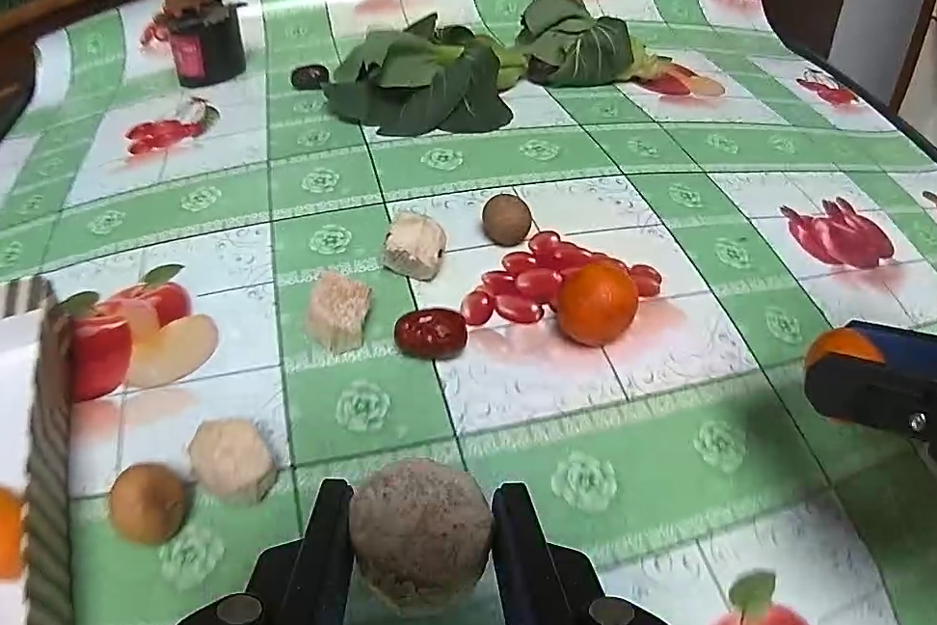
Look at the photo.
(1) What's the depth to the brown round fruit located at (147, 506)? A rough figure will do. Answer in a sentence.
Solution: In this image, the depth of the brown round fruit located at (147, 506) is roughly 17 cm.
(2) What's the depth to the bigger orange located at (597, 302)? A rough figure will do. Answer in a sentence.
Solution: In this image, the depth of the bigger orange located at (597, 302) is roughly 22 cm.
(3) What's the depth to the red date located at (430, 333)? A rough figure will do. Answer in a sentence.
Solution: In this image, the depth of the red date located at (430, 333) is roughly 22 cm.
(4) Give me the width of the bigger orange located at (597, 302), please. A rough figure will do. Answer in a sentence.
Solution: Width-wise, the bigger orange located at (597, 302) comes in at 3 cm.
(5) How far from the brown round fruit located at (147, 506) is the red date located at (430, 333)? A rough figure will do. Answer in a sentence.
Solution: The vector from the red date located at (430, 333) to the brown round fruit located at (147, 506) has a length of 12 cm.
